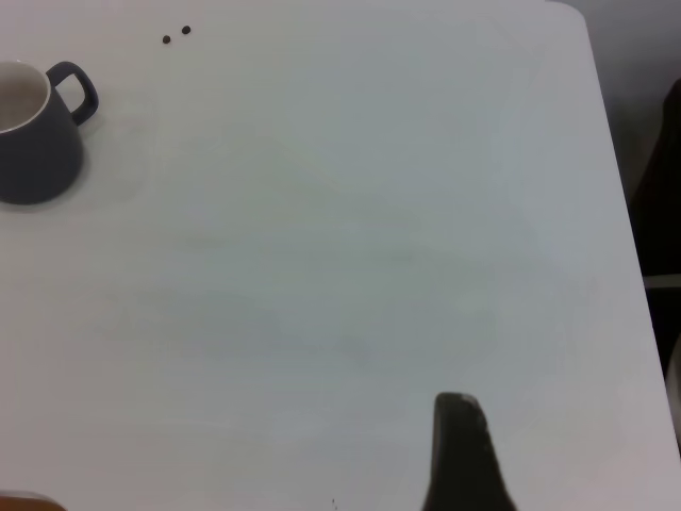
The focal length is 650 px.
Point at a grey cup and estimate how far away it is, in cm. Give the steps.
Pixel: (37, 149)
Endpoints: (49, 69), (49, 199)
Size in the image = 199 - 69 = 130 px
Actual size ≈ 10.5 cm
Distance from the camera = focal length * actual size / size in the image = 650 * 10.5 / 130 = 52.5 cm
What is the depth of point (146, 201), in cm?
54.6
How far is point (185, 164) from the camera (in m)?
0.567
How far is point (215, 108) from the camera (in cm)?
60.0
